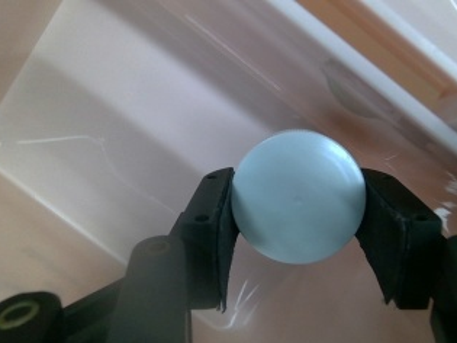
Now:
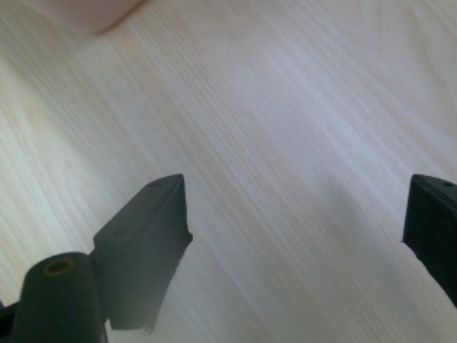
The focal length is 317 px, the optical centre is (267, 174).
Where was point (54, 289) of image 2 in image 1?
on the gripper
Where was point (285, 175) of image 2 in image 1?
out of view
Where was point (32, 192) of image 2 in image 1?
out of view
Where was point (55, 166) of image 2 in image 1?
out of view
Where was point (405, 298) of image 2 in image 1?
out of view
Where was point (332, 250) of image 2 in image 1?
out of view
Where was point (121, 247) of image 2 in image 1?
on the gripper
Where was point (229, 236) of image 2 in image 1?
out of view
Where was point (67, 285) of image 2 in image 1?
on the gripper
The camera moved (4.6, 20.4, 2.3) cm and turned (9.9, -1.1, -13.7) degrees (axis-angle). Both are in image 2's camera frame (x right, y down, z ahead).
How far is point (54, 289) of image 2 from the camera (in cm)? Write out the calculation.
Match in image 1: it moves with the camera, so can't triangulate
Estimated depth ~ 5.7 cm
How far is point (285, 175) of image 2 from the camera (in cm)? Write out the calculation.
Match in image 1: out of view, so can't triangulate
Estimated depth ~ 15.8 cm
